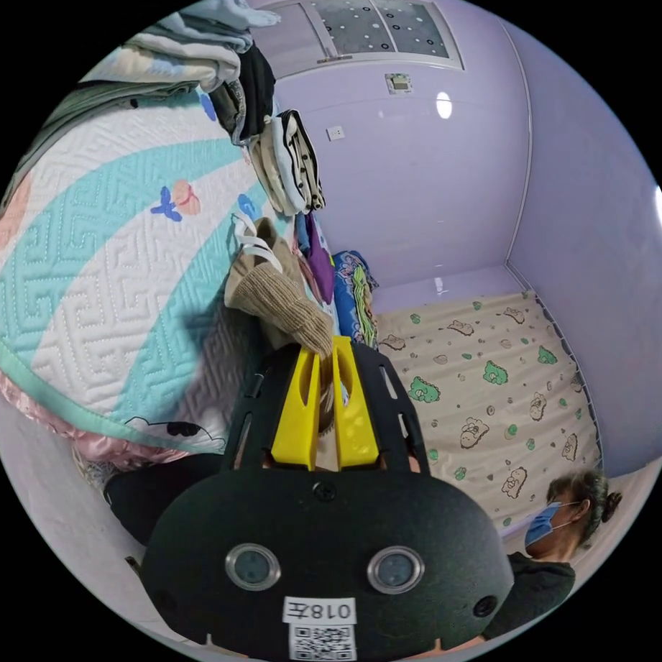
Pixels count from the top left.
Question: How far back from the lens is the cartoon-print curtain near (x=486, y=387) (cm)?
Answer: The depth is 134.1 centimetres.

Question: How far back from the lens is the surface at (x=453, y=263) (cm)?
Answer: The depth is 207.2 centimetres.

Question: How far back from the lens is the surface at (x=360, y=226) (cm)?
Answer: The depth is 170.7 centimetres.

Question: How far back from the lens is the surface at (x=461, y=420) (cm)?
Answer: The depth is 128.3 centimetres.

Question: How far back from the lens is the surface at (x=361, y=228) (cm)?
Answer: The depth is 172.5 centimetres.

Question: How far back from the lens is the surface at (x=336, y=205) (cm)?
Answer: The depth is 152.6 centimetres.

